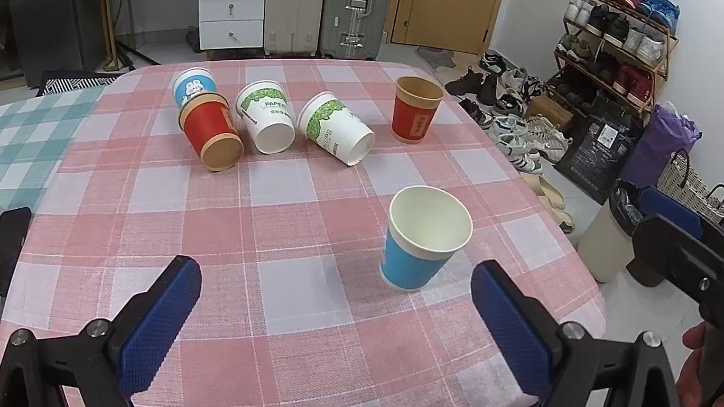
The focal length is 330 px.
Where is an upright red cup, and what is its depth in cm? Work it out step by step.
Location: (416, 117)
Edge pixels: (394, 107), (436, 110)
Size in pixels = sqrt((436 - 394)**2 + (110 - 107)**2) = 42 px
Real size ~ 6.2 cm
Depth = focal length * real size / size in pixels = 330 * 6.2 / 42 = 48.7 cm
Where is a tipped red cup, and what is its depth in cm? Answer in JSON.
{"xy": [212, 138], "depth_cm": 35.6}
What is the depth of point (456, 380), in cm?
22.5
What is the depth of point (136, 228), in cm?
30.3
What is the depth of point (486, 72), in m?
2.203
